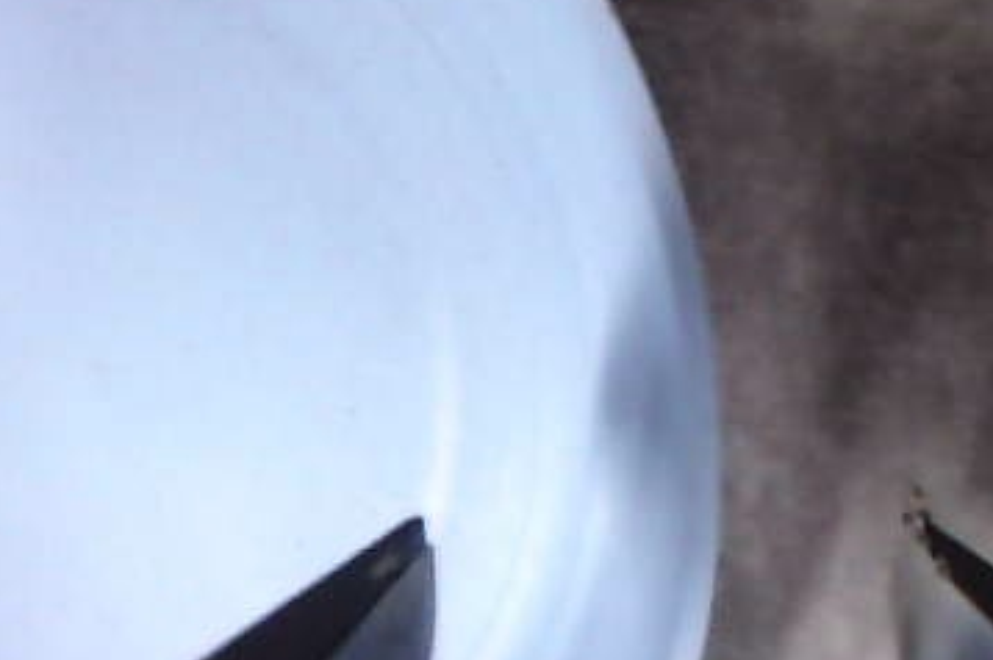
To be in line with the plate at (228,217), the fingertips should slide 61 millimeters left.
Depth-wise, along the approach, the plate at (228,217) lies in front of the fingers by 62 millimeters.
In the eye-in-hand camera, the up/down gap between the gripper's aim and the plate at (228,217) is 21 millimeters up.
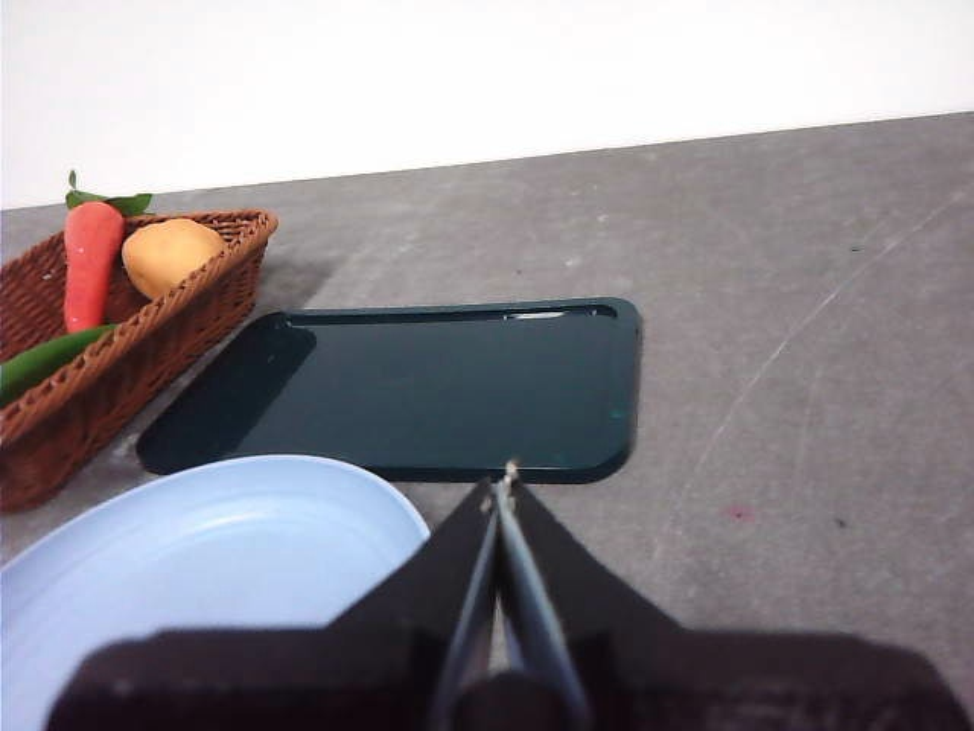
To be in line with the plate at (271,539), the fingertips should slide 104 millimeters left.
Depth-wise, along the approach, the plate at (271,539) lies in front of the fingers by 159 millimeters.
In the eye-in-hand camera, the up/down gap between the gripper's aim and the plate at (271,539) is 116 millimeters down.
